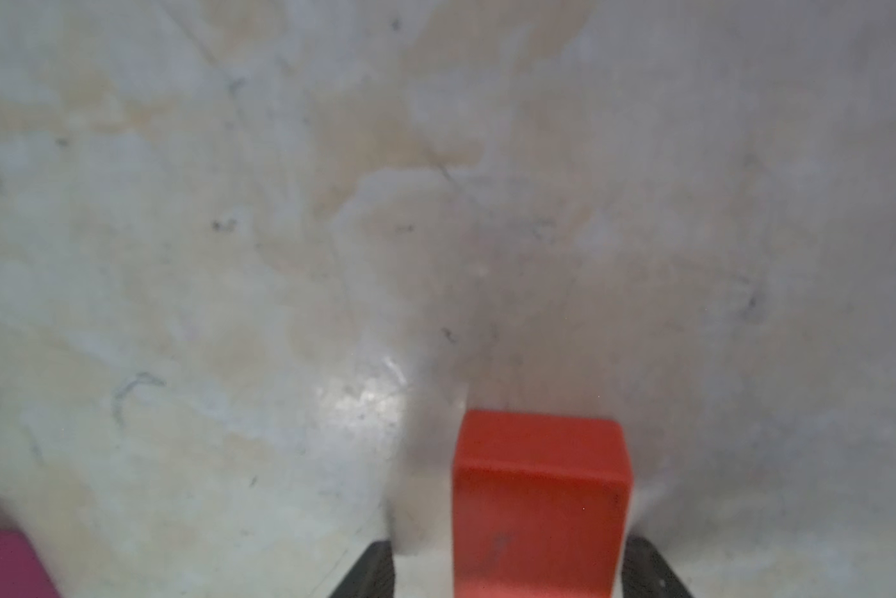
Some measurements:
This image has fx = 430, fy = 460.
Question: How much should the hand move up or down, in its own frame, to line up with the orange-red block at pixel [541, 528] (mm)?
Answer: Up: 25 mm.

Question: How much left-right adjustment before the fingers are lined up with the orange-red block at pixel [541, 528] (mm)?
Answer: Right: 4 mm.

